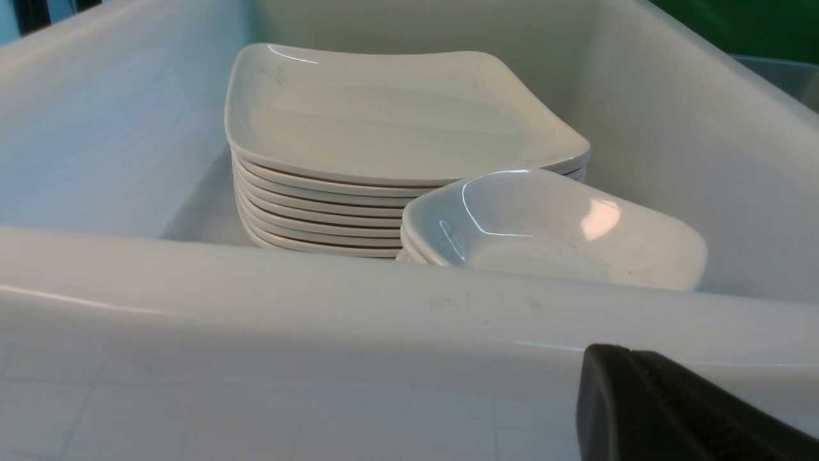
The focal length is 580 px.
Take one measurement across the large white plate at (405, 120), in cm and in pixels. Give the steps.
Real span: about 23.3 cm
Edge pixels: (226, 110), (567, 124)
Span in pixels = sqrt((567 - 226)^2 + (124 - 110)^2) = 341 px
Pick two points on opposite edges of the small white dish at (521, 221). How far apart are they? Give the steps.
Real span: about 12.9 cm
Edge pixels: (405, 208), (703, 240)
Span in pixels = sqrt((703 - 405)^2 + (240 - 208)^2) = 300 px
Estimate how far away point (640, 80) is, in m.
0.438
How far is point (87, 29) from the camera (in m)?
0.293
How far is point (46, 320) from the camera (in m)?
0.125
